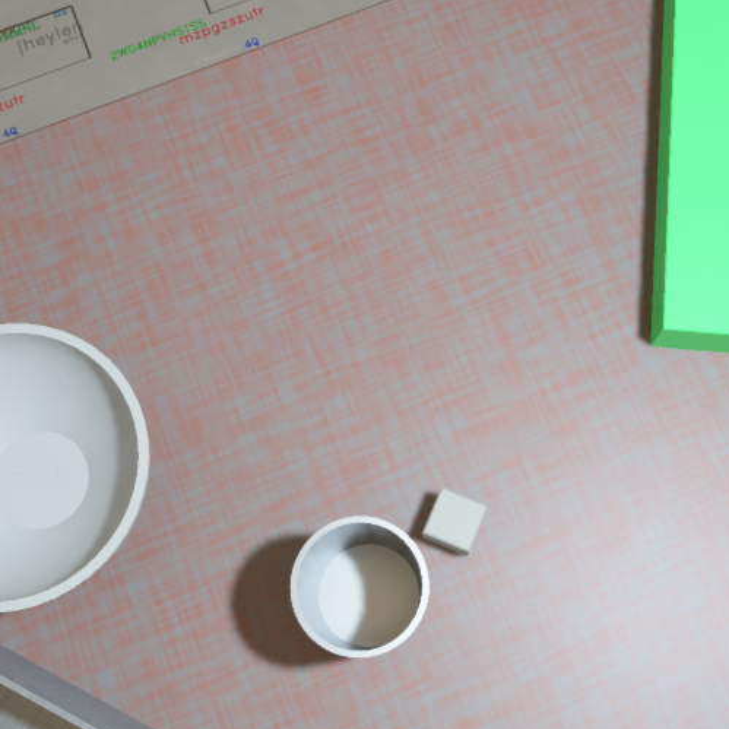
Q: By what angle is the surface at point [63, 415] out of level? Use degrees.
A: 40°
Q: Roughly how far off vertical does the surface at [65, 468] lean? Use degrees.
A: 90°
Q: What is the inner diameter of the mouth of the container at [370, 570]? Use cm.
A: 4 cm
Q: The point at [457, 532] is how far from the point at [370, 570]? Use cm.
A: 3 cm
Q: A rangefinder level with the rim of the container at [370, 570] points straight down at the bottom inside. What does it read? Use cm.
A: 6 cm
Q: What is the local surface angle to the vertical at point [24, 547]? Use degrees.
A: 49°
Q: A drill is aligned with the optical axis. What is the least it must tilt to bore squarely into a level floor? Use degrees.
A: 15°
